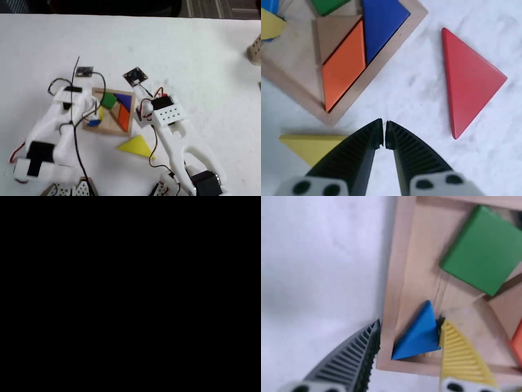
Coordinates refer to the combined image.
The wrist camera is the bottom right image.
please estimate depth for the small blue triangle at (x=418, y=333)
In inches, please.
4.6 inches.

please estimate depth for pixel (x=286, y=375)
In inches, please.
5.6 inches.

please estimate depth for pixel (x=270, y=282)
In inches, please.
4.4 inches.

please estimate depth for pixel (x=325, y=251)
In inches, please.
4.1 inches.

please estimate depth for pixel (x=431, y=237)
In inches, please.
3.9 inches.

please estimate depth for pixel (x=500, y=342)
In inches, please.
5.0 inches.

